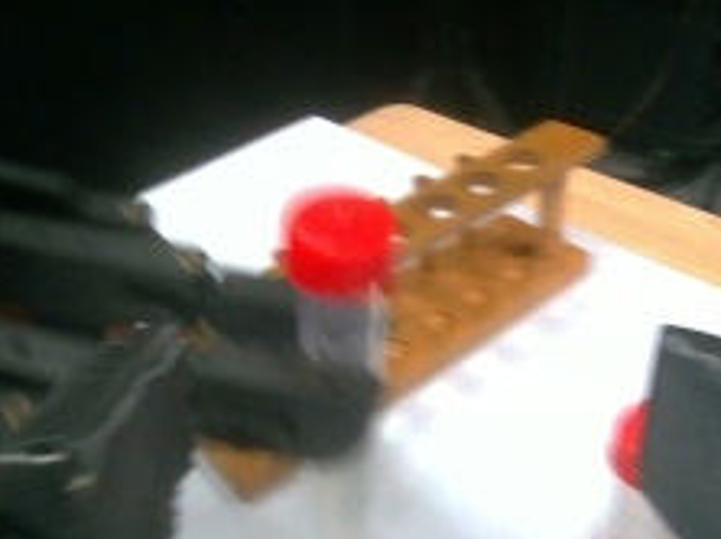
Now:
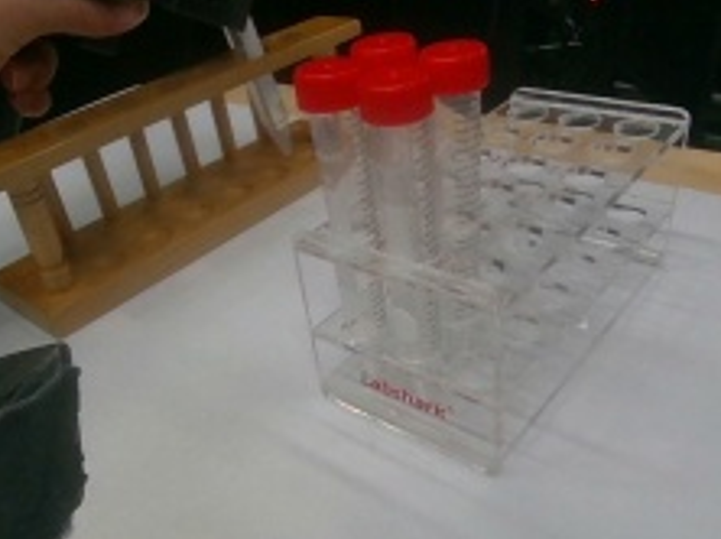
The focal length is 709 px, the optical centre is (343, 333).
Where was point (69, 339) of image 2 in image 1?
[254, 504]
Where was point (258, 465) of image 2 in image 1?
out of view
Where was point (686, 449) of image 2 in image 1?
out of view
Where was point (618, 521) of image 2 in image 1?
out of view
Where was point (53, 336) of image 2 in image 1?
[236, 495]
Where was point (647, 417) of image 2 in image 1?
out of view
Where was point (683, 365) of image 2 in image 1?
out of view
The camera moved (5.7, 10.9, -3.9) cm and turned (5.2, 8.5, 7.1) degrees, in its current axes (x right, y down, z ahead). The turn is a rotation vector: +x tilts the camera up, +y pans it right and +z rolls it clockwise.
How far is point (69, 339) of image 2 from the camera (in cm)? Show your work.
Match in image 1: (254, 504)
Lens distortion: small
With the camera's turn undone = (254, 504) rotated by (-5.2, -8.5, -7.1) degrees = (168, 597)
Disparity in y = 597 - 339 = 258 px
Pixels from centre = 597 - 333 = 264 px
Depth = (focal length * move down - pixels from centre * move ahead) / disparity = (709 * 10.9 - 264 * (-3.9)) / 258 = (7728.1 - (-1029.6)) / 258 = 8757.7 / 258 = 33.9 cm
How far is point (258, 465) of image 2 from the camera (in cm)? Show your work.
Match in image 1: out of view, so can't triangulate
Depth by eye: about 25.9 cm
